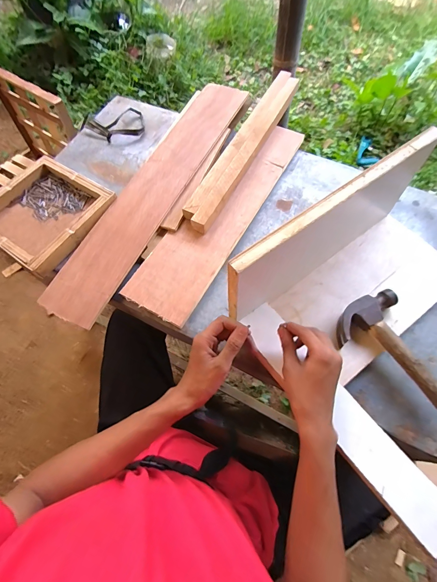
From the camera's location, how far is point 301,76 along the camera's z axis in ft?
6.698

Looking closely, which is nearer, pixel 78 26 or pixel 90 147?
pixel 90 147

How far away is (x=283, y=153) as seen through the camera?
0.684 m

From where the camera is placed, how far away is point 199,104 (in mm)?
762

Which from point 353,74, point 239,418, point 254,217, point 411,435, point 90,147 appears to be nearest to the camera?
point 411,435

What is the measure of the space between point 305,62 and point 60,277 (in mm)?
2397

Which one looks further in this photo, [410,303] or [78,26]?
[78,26]

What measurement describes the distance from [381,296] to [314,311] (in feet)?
0.364

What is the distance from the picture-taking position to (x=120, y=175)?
2.324ft

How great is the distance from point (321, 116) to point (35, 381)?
2.127m

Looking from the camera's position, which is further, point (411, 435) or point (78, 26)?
point (78, 26)

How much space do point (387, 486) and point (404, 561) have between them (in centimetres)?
76.7

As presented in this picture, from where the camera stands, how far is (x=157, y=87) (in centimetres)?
180.8

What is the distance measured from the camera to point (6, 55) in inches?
71.29

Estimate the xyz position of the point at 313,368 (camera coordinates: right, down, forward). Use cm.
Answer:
(11.7, 9.6, 36.3)

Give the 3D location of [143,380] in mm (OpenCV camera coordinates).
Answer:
(-176, 210, 689)

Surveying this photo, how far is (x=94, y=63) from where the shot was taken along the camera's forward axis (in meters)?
1.757

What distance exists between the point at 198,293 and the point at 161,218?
183 millimetres

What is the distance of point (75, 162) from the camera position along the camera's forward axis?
736 mm

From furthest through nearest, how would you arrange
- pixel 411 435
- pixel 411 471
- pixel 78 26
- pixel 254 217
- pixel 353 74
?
1. pixel 353 74
2. pixel 78 26
3. pixel 254 217
4. pixel 411 435
5. pixel 411 471

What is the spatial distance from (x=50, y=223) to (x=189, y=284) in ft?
1.158

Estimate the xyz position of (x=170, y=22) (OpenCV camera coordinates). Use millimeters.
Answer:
(-341, -1902, 2086)

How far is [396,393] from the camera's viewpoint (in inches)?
17.91
